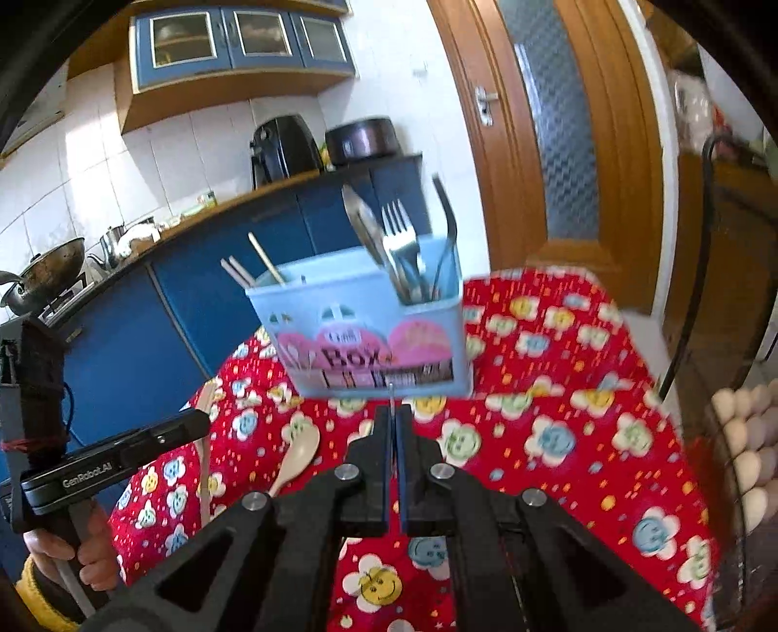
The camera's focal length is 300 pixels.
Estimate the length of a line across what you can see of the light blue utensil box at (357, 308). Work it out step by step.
Real span ≈ 14.3 cm
Endpoints: (356, 247), (360, 397)
Span in pixels = sqrt((360 - 356)^2 + (397 - 247)^2) = 150 px
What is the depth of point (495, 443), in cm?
20.7
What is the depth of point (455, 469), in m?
0.08
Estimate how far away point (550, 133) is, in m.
0.88
